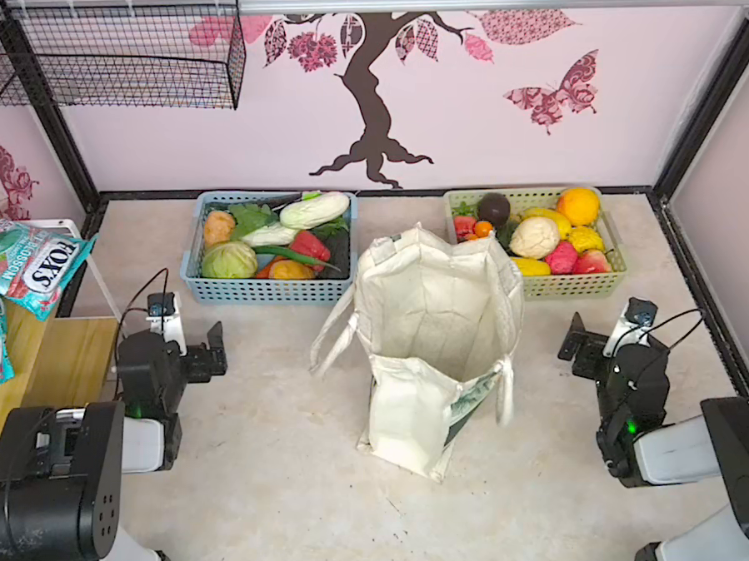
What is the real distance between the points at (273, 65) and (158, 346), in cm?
54.6
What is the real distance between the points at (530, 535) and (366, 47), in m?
0.797
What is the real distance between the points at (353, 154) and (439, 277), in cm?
36.9
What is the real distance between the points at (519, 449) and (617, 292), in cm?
34.8
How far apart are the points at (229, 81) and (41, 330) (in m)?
0.419
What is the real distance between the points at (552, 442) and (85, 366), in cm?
68.1
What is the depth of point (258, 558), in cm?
81.1
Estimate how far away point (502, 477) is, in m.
0.877
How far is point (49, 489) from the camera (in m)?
0.468
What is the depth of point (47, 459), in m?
0.524
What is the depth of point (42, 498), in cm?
46.1
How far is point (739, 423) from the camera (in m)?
0.510
